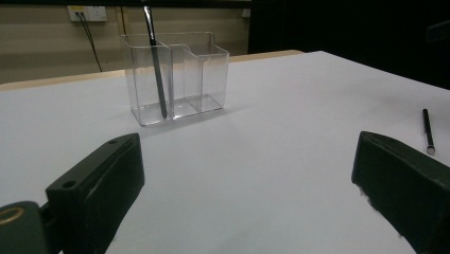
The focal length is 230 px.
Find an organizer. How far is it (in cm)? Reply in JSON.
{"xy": [192, 60], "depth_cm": 28.3}
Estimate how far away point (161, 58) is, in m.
0.259
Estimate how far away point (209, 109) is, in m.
0.339
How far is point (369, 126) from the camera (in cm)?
34.7
